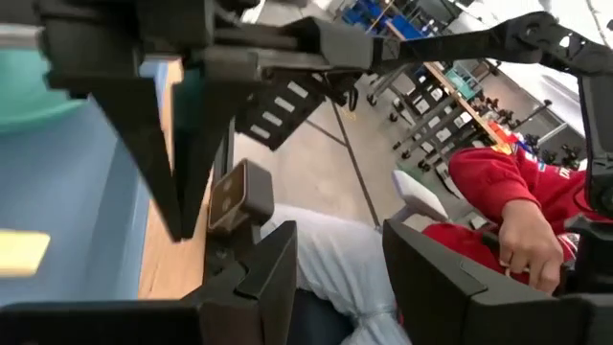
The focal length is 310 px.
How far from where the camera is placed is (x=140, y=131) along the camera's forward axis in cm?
11.3

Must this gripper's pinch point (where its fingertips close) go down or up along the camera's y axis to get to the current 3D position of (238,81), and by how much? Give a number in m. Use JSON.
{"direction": "up", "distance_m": 0.056}

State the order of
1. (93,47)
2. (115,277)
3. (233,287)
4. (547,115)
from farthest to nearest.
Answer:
(547,115), (115,277), (93,47), (233,287)

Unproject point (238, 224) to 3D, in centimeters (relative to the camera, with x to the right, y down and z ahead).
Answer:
(-5.0, 3.4, 21.7)

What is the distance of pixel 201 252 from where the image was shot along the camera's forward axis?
21.5cm

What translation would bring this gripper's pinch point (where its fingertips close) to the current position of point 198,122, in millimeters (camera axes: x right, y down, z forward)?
(-54, -41, 14)

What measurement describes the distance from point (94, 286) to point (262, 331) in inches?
5.30

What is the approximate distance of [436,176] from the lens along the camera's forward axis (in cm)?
407.4

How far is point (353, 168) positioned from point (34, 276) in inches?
102.11

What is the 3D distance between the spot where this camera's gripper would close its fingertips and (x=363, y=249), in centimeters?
61.1

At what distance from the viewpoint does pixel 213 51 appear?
0.12 m

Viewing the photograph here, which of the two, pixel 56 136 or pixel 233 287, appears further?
pixel 56 136

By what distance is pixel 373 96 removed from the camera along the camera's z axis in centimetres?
450.1

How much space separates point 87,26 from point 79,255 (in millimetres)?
124

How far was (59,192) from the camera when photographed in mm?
176

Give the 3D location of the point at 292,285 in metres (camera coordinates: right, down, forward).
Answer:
(-0.005, 0.032, 0.092)

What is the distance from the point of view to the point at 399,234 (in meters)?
0.09

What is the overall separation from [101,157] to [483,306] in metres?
0.23

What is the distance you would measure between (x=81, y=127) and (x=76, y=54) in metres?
0.15

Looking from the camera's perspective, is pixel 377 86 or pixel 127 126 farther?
pixel 377 86

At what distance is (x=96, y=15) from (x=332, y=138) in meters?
2.73

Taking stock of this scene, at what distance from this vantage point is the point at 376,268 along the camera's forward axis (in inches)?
26.20

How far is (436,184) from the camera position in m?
3.85

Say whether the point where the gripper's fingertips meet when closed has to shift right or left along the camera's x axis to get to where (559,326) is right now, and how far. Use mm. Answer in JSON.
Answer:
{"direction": "right", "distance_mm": 22}

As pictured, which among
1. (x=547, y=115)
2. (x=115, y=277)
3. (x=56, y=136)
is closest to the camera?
(x=115, y=277)

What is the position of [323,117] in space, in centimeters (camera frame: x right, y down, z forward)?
(13.6, -55.7, 295.0)

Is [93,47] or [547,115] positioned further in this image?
[547,115]
